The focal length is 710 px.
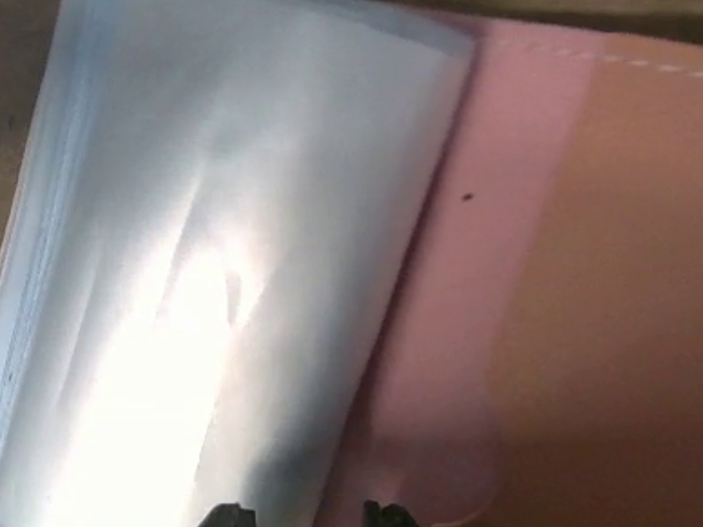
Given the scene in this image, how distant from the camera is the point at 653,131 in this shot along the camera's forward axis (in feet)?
0.279

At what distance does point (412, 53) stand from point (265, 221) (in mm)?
26

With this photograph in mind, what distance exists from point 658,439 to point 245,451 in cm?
5.0

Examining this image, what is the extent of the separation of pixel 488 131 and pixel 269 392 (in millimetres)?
44

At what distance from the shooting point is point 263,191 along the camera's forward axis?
3.41 inches

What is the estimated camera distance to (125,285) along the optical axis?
95mm

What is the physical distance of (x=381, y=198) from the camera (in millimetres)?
88

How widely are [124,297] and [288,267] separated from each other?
0.083 feet

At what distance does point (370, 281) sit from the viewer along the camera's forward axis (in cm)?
9.0

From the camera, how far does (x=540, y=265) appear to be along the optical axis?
92 mm

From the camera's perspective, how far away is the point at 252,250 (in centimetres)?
8.8

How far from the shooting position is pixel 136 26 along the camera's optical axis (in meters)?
0.093

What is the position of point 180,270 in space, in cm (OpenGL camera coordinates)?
(-2.2, -0.1, -9.1)

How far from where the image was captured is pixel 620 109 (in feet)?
0.285

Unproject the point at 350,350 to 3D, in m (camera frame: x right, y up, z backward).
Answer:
(0.000, -0.011, -0.092)

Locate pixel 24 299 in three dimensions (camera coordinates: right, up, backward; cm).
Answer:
(-5.3, -0.6, -11.0)

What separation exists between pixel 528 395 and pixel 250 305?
0.037m

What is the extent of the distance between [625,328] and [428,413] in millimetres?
28
